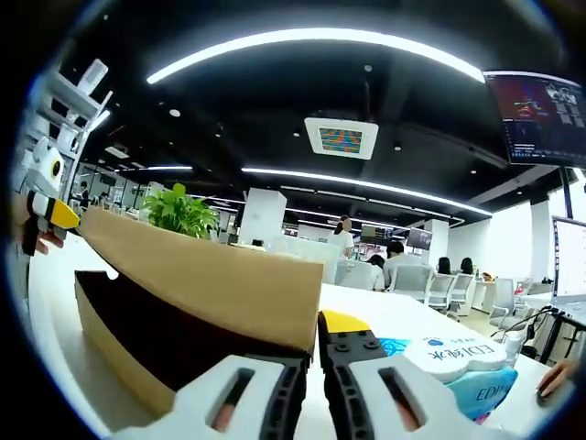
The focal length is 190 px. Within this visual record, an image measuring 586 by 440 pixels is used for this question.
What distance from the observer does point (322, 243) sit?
1.262m

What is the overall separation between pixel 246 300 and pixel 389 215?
5.709 m

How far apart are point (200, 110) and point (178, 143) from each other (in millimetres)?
1497

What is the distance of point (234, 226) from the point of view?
16.242 feet

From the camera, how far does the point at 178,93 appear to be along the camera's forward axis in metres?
1.882

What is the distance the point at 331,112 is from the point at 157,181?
5.603 m

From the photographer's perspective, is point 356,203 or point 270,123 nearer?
point 270,123

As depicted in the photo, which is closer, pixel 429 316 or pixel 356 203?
pixel 429 316

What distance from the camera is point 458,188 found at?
332.1cm

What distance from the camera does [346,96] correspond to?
1970 mm

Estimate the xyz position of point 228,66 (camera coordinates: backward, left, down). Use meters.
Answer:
(-1.569, 0.959, -1.869)

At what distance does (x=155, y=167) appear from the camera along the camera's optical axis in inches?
169.26

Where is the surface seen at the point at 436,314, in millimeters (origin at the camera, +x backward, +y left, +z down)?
(-587, -513, 368)

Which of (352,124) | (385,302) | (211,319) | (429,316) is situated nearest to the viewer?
(211,319)

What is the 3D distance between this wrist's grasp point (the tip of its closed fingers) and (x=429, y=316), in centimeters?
69.8

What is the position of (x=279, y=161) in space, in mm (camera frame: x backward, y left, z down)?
(-3885, 614, -1296)

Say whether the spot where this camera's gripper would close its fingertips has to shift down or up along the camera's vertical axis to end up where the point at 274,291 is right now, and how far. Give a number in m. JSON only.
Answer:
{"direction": "up", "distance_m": 0.026}

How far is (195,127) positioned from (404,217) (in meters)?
5.783

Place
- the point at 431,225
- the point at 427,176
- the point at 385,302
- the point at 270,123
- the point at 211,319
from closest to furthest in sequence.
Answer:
the point at 211,319 → the point at 385,302 → the point at 270,123 → the point at 427,176 → the point at 431,225

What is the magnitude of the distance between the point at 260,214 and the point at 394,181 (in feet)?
11.056

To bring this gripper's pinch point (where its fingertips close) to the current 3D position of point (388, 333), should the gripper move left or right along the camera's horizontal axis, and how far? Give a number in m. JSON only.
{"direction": "right", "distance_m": 0.199}

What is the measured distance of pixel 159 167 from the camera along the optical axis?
414.9 centimetres

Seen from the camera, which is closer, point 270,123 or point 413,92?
point 413,92

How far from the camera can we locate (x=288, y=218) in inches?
200.18

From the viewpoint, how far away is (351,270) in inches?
66.94

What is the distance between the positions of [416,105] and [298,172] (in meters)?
2.816

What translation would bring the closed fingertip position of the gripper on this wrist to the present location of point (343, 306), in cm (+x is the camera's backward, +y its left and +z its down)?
(-52.3, -11.6, 24.8)
